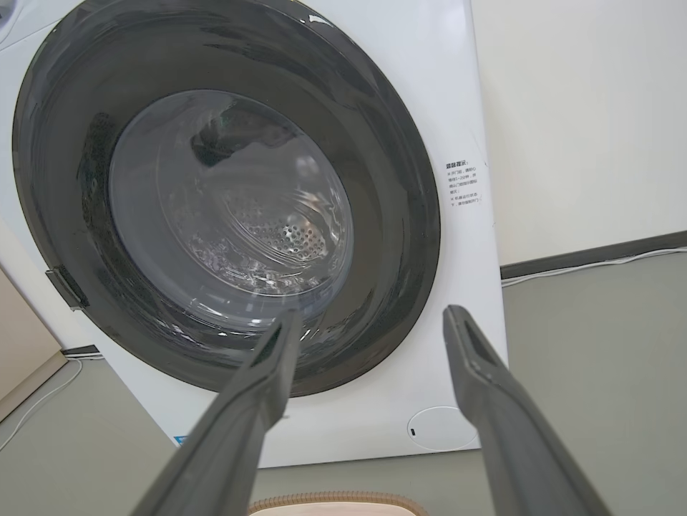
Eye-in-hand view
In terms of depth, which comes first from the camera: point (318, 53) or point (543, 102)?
Point (318, 53).
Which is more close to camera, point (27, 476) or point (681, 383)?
Point (681, 383).
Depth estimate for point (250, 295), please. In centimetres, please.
51.3 cm.
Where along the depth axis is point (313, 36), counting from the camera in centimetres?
33.3 cm.
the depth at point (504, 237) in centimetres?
96.5 cm.
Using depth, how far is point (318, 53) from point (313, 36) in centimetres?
1.4 cm.
